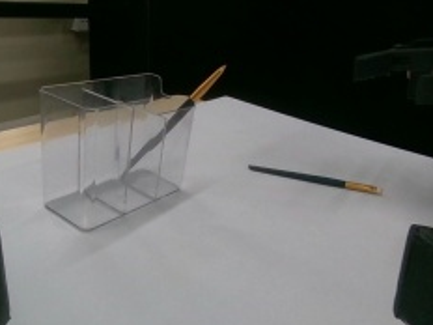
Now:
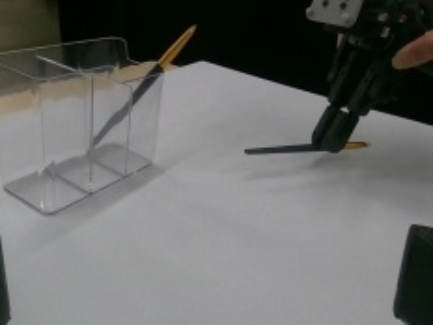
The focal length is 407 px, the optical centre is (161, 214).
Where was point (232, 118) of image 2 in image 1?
[255, 149]
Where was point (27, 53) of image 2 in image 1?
[73, 86]
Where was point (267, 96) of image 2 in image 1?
[289, 129]
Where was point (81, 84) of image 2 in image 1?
[122, 115]
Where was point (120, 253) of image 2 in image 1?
[150, 268]
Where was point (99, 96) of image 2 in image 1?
[136, 125]
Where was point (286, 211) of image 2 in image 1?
[306, 238]
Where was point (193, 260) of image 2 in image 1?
[218, 278]
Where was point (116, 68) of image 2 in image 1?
[151, 100]
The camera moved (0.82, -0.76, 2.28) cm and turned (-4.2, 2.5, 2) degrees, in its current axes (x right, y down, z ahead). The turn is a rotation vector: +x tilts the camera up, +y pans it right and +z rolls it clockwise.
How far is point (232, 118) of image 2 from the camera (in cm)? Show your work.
Match in image 1: (255, 149)
Lens distortion: small
With the camera's turn undone = (255, 149) rotated by (4.2, -2.5, -2) degrees = (235, 116)
Disparity in x = 235 - 232 = 3 px, too small to triangulate
Depth: about 49.4 cm
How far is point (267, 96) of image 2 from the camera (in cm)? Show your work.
Match in image 1: (289, 129)
Lens distortion: small
With the camera's turn undone = (289, 129) rotated by (4.2, -2.5, -2) degrees = (268, 94)
Disparity in y = 94 - 96 = -2 px, too small to triangulate
Depth: about 58.0 cm
